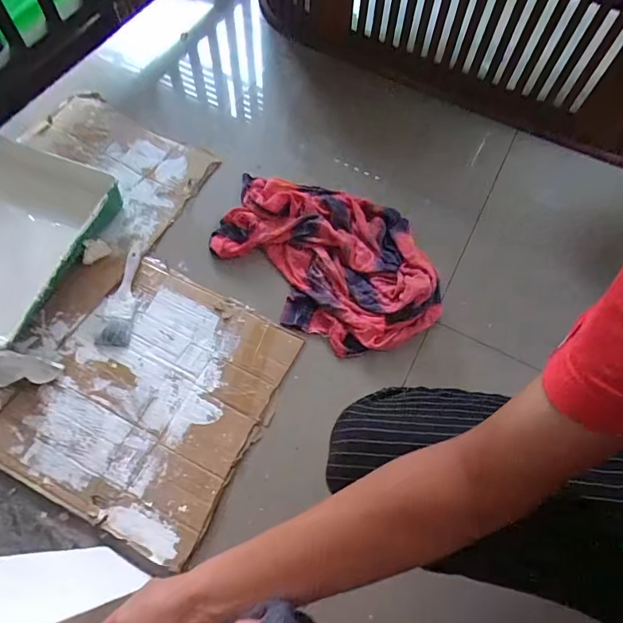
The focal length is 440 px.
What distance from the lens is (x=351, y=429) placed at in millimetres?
418

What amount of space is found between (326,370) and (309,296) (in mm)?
138

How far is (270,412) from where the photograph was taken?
0.704 meters

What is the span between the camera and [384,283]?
783 millimetres

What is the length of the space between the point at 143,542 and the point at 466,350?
0.578m

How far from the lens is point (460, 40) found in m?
0.942

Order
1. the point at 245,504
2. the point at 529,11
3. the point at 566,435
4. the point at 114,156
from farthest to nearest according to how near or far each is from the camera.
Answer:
the point at 114,156 > the point at 529,11 > the point at 245,504 > the point at 566,435

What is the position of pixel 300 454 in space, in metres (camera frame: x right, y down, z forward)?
(-0.016, 0.216, 0.666)

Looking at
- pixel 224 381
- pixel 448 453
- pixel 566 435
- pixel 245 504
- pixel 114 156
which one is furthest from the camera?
pixel 114 156

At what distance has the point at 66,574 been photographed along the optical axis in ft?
1.458

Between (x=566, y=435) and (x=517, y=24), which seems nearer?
(x=566, y=435)

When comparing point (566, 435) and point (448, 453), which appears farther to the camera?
point (448, 453)

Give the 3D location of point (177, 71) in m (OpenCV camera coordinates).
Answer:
(-0.398, -0.712, 1.316)

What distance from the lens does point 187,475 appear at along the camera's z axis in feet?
2.153

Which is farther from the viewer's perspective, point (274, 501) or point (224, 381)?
point (224, 381)

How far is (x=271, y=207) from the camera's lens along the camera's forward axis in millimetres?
833

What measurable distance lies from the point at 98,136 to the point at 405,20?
2.182 feet

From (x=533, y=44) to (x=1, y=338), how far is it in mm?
1082

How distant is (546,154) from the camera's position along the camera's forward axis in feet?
3.264

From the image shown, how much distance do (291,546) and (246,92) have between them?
4.474 feet

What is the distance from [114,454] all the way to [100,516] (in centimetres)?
8.5

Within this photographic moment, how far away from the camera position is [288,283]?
31.84 inches

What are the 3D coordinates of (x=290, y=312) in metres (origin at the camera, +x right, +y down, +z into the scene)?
(-0.037, 0.002, 0.787)
